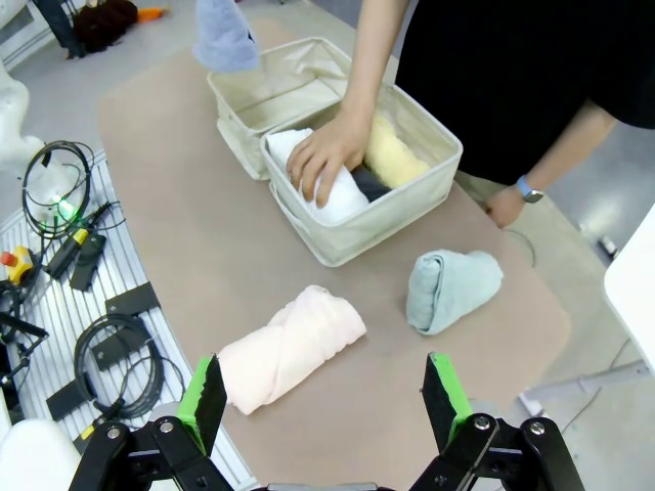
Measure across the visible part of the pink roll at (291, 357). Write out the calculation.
Physical size ≈ 9.4 cm
Edges: (268, 324), (306, 377)
Apparent size = √((306 - 268)² + (377 - 324)²) = 65 px
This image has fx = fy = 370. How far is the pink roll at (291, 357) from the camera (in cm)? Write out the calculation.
Depth = focal length × physical size / apparent size = 370 × 9.4 / 65 = 53.5 cm
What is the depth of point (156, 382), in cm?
67.9
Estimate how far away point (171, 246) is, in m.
0.655
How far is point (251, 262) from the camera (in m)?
0.638
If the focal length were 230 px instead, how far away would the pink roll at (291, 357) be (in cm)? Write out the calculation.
Depth = focal length × physical size / apparent size = 230 × 9.4 / 65 = 33.3 cm
